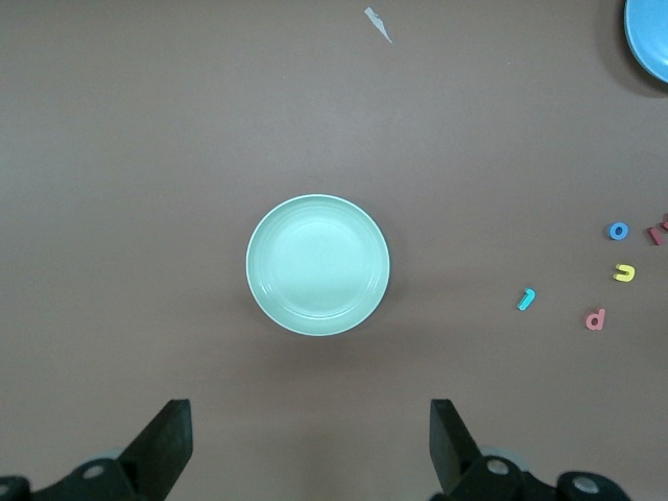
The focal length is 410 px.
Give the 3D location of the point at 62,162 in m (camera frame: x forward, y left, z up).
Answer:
(0.563, 0.386, 0.130)

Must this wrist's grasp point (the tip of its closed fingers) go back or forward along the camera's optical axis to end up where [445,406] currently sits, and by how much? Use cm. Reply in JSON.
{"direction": "back", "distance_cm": 2.5}

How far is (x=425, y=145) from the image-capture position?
55.5 centimetres

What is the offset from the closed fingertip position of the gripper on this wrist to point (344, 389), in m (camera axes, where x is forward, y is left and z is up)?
(0.442, -0.022, -0.140)

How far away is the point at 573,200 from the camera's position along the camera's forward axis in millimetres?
563

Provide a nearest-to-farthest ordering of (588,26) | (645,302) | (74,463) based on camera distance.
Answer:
(588,26)
(645,302)
(74,463)

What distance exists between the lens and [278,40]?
0.537 m

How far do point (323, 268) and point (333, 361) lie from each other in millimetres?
142

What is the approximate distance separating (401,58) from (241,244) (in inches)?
13.19

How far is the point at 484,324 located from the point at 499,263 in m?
0.091

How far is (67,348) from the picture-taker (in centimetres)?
60.2

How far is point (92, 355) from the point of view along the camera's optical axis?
60.4 cm

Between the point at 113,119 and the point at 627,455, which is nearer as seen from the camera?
the point at 113,119

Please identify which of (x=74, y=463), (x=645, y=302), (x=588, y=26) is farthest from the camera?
(x=74, y=463)

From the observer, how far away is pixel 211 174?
56.3cm

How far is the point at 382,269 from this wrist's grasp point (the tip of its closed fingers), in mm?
404

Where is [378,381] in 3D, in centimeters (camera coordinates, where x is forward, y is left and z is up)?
(60.4, -6.1, -18.9)

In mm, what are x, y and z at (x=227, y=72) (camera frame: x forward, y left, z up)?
(543, 149, 247)

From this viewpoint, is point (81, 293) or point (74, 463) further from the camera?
point (74, 463)

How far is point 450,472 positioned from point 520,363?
1.766ft

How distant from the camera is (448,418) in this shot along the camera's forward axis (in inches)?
5.18

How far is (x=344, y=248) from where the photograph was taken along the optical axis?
22.52 inches

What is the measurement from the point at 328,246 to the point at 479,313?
0.241 m

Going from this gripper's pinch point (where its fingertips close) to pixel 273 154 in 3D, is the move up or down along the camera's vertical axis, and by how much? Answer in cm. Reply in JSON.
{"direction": "up", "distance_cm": 20.1}

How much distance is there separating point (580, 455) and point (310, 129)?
637 millimetres

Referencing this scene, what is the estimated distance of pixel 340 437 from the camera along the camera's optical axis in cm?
61.8

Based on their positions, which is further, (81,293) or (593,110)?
(81,293)
